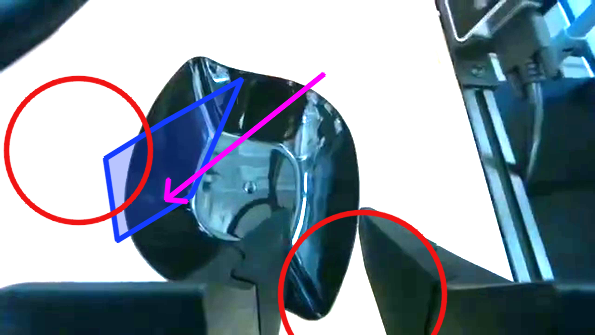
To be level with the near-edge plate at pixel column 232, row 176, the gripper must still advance 0.8 inches.
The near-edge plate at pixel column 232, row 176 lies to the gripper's left.
